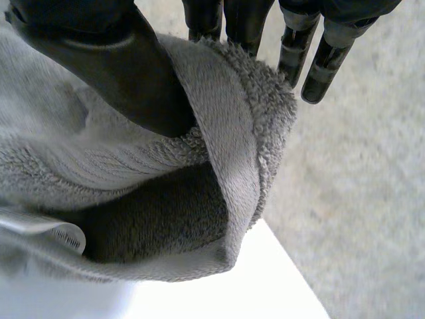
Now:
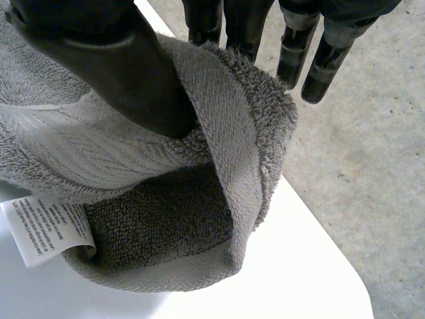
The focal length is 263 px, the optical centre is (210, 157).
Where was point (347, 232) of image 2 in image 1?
[318, 272]
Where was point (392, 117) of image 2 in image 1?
[362, 161]
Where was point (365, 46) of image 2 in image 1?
[338, 93]
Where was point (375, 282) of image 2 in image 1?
out of view
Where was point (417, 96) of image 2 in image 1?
[384, 143]
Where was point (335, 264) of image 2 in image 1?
[305, 305]
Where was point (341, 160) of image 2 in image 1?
[314, 199]
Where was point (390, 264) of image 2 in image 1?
[358, 307]
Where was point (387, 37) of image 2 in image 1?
[358, 87]
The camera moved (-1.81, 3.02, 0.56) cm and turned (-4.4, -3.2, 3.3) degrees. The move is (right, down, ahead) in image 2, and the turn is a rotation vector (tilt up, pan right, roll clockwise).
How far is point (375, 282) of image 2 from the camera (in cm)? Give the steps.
Match in image 1: out of view, so can't triangulate
Depth ≈ 58.9 cm
